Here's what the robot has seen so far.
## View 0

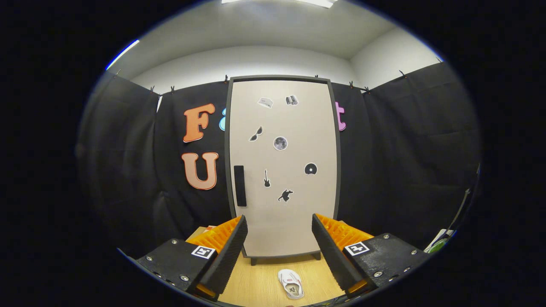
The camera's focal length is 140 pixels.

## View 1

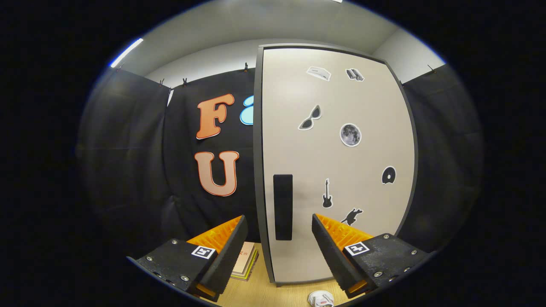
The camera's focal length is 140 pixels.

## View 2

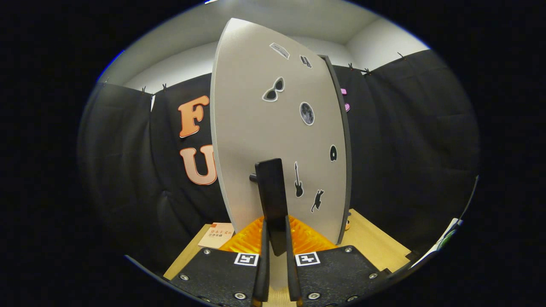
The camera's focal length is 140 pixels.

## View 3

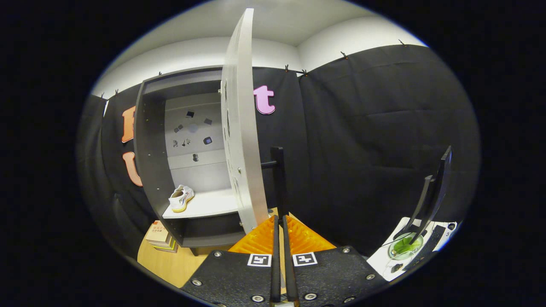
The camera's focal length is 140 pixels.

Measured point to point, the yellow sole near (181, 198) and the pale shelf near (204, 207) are 4.0 in apart.
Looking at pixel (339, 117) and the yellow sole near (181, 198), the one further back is pixel (339, 117).
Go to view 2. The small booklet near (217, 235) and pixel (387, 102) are 58.3 in apart.
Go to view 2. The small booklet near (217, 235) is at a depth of 21.3 in.
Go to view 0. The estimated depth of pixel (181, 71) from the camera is 35.8 in.
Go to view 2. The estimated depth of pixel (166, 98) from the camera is 29.2 in.
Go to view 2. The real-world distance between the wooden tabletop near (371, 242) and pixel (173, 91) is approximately 63.9 in.
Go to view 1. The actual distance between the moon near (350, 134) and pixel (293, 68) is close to 7.3 in.
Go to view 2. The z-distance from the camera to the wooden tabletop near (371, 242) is 14.9 in.
